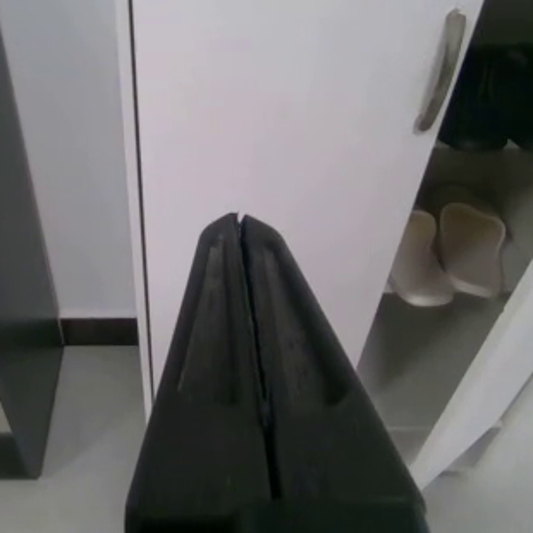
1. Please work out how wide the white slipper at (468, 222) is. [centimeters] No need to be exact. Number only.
9
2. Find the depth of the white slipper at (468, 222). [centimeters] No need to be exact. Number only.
75
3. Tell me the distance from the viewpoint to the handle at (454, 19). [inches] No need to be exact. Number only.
15
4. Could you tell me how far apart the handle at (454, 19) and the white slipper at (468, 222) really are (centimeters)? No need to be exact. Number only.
43
